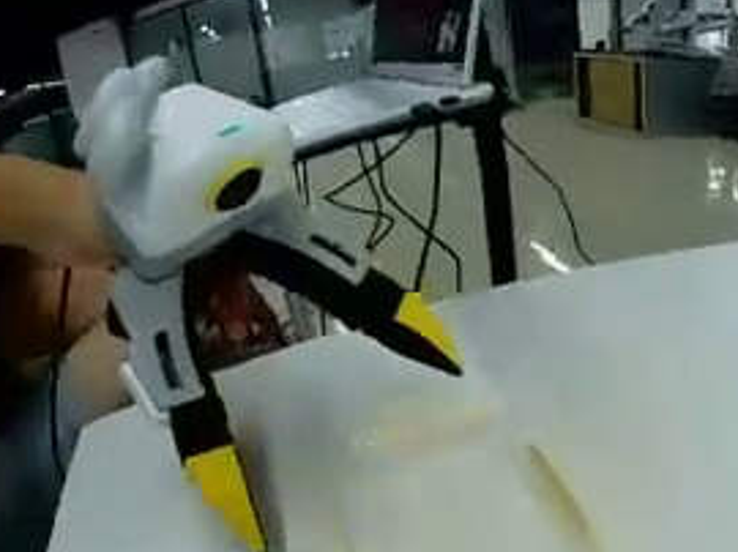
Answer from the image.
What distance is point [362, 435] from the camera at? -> about 324 mm
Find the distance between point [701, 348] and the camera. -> about 337 mm
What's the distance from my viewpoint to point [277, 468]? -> about 314 mm
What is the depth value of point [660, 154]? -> about 3715 mm
